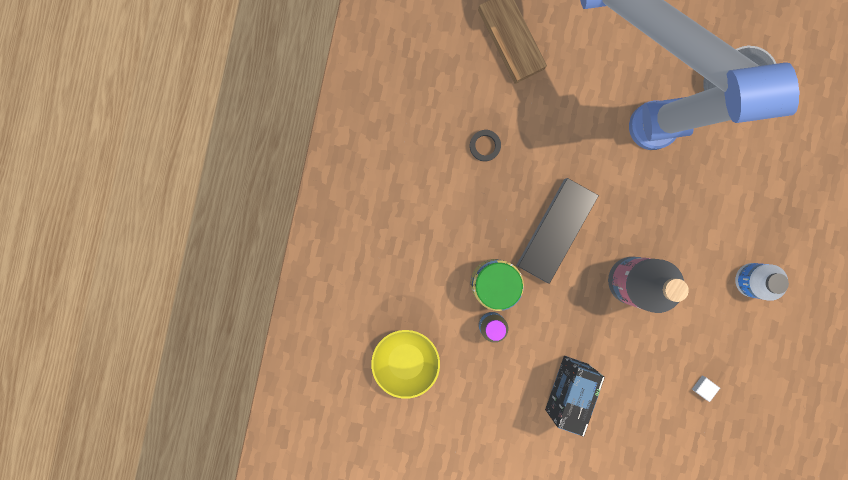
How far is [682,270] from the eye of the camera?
5.558ft

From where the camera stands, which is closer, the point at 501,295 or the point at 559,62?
the point at 501,295

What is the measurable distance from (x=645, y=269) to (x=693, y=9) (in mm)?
467

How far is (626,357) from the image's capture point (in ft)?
5.560

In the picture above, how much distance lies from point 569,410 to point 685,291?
26.3cm

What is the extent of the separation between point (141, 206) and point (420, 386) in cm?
91.8

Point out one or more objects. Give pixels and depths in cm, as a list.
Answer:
- block [557, 230]: 165.4 cm
- bottle [493, 327]: 159.6 cm

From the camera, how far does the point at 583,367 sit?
5.165ft

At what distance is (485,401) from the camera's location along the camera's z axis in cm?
169.5

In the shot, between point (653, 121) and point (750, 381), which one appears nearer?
point (653, 121)

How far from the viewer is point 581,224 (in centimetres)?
165.4

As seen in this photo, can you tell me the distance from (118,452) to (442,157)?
1089mm

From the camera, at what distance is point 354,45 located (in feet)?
5.552

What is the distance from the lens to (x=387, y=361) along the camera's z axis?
5.543 ft

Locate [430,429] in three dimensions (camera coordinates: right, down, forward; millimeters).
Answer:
(10, 300, 1695)

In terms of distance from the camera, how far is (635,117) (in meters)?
1.659

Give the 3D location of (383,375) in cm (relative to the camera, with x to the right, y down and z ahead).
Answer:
(-6.4, 21.3, 167.9)

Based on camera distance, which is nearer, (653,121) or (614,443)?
(653,121)
